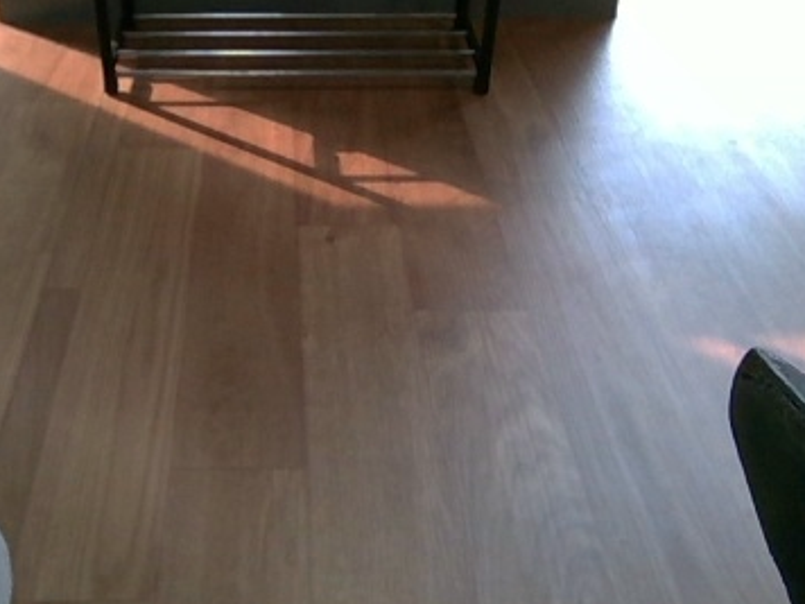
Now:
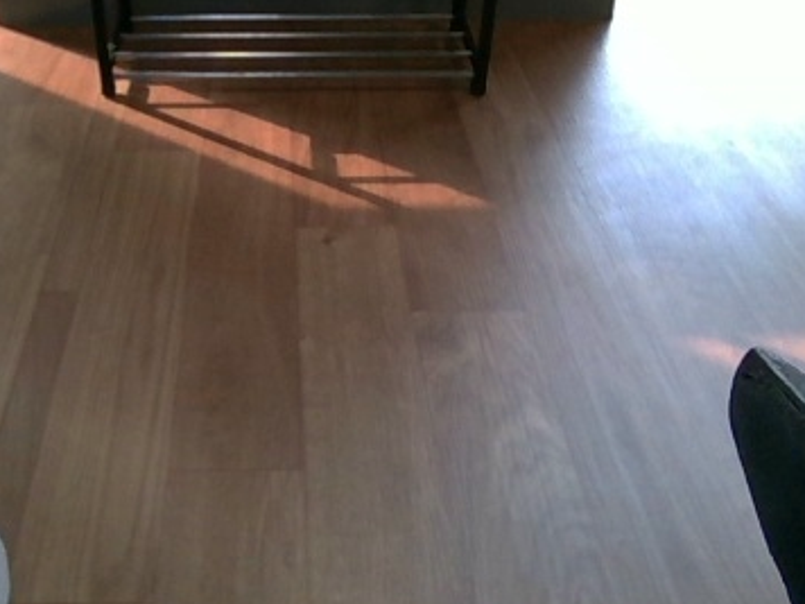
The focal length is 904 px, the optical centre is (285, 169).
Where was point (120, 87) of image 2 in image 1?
[123, 84]
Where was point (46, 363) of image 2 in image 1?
[48, 360]
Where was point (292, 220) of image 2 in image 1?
[295, 219]
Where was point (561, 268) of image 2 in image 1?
[564, 267]
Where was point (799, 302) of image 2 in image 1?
[802, 301]
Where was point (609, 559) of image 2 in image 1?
[611, 559]
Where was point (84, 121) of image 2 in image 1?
[87, 118]
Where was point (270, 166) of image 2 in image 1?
[273, 164]
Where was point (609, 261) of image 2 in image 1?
[612, 260]
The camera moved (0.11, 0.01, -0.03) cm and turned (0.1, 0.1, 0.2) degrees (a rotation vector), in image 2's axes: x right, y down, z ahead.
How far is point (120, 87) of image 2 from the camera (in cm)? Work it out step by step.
Same point in image 1: (123, 84)
Lens distortion: small
Without the rotation = (123, 84) rotated by (-0.1, -0.1, -0.2) degrees = (121, 86)
Shift in x = 121 − 120 = 1 px, too small to triangulate
Depth ≈ 124.1 cm
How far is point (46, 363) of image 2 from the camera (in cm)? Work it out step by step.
Same point in image 1: (48, 360)
Lens distortion: small
Without the rotation = (48, 360) rotated by (-0.1, -0.1, -0.2) degrees = (47, 363)
Shift in x = 47 − 46 = 1 px, too small to triangulate
Depth ≈ 79.1 cm
